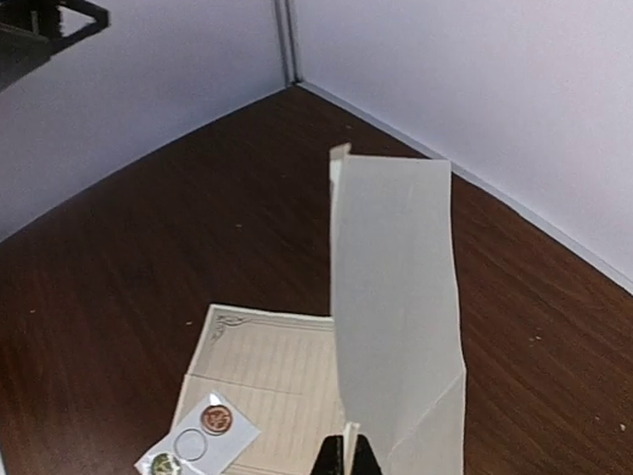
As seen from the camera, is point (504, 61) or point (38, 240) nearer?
point (504, 61)

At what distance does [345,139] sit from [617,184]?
41.3 cm

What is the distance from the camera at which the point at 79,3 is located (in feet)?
0.868

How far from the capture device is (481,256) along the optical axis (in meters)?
0.466

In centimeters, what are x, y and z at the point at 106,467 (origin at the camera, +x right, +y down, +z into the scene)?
(-21.1, 22.6, 33.1)

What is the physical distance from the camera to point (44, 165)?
1.997 feet

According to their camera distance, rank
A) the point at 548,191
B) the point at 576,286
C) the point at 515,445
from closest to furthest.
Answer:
the point at 515,445, the point at 576,286, the point at 548,191

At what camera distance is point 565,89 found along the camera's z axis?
0.388 meters

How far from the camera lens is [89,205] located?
605mm

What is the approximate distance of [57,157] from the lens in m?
0.622

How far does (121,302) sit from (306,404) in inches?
10.39

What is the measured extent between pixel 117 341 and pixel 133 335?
0.022 metres

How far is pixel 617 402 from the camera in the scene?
0.319 m

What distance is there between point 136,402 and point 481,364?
35.3 centimetres

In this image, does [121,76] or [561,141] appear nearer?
[561,141]

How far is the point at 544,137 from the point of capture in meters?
0.445

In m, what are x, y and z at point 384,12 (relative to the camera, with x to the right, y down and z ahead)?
(0.098, -0.337, 0.552)
